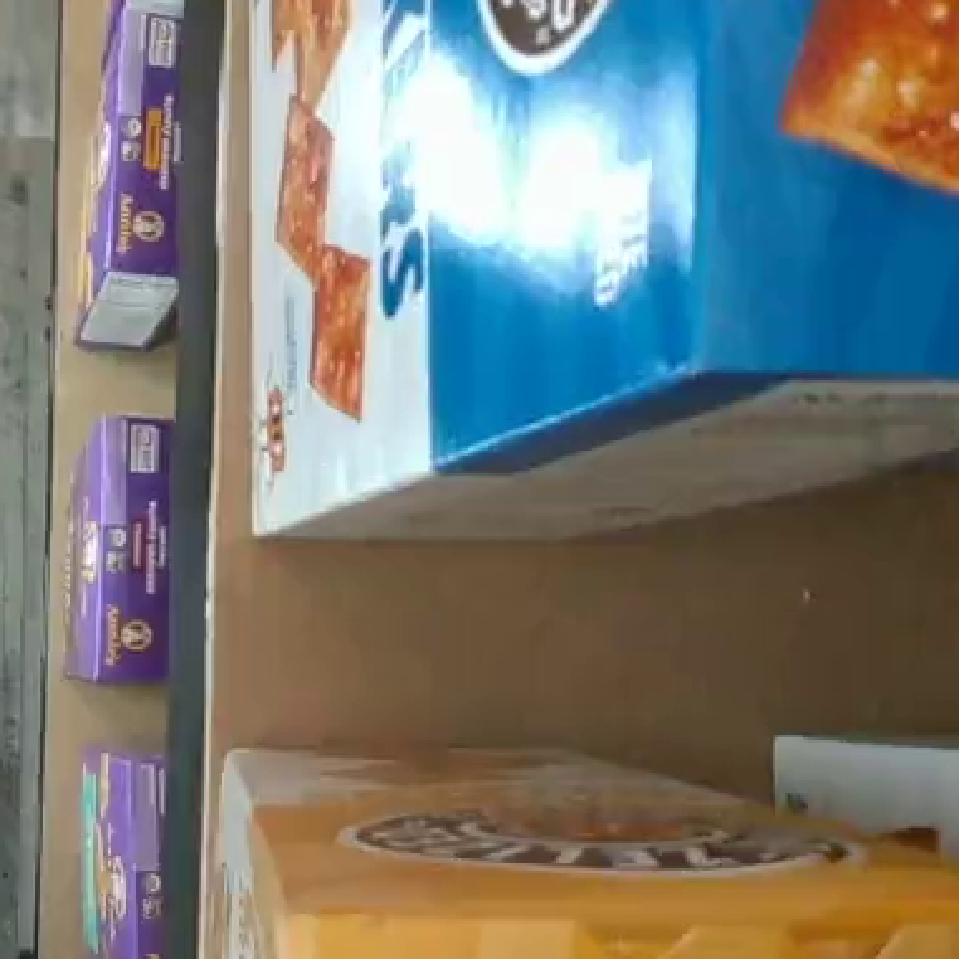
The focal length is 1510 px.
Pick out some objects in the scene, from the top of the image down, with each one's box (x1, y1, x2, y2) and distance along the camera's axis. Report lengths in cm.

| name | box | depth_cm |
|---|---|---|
| purple snack box | [78, 10, 181, 350] | 80.1 |
| purple snack box | [63, 415, 171, 685] | 78.7 |

